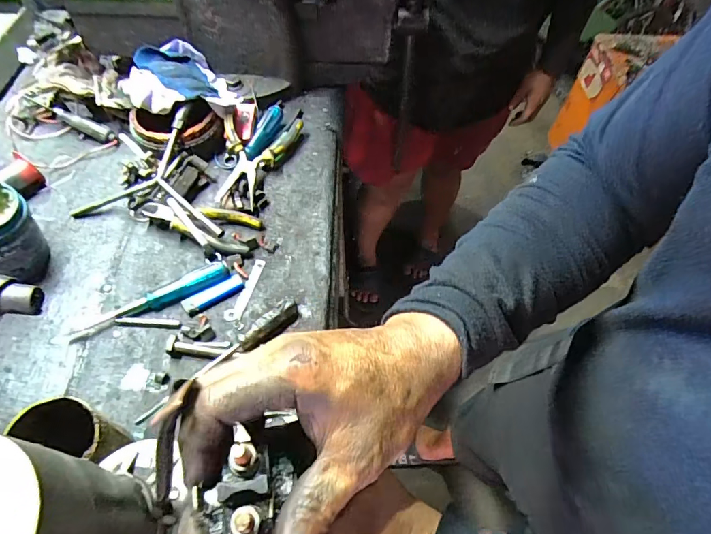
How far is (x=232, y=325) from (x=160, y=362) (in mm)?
91

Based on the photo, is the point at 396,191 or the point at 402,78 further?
the point at 396,191

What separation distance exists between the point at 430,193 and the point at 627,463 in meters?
1.191

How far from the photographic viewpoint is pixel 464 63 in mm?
844

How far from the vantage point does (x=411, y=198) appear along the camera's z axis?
1459 millimetres

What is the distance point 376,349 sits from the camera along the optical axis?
0.238 metres

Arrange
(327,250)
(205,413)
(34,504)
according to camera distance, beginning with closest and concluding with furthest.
(34,504), (205,413), (327,250)

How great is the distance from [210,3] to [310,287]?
43.3 centimetres

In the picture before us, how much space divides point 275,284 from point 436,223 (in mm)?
991

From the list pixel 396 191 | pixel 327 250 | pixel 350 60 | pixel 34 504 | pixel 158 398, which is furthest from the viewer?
pixel 396 191

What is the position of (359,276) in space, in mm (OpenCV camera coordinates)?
(15, 33, 1456)

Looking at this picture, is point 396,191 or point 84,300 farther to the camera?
point 396,191

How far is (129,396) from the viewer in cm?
48.4

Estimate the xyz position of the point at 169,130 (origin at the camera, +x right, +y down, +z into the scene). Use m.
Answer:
(-0.259, -0.190, 0.600)

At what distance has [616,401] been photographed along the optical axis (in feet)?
0.986

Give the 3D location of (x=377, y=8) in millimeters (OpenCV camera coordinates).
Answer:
(35, -407, 679)

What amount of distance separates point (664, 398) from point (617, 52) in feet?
5.565

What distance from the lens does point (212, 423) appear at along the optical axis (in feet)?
0.670

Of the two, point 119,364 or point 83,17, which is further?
point 83,17

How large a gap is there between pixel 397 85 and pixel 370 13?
7.62 inches

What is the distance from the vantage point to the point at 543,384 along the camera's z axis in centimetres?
52.4

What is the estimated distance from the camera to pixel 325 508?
20.4 cm

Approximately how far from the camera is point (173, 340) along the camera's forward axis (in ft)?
1.646
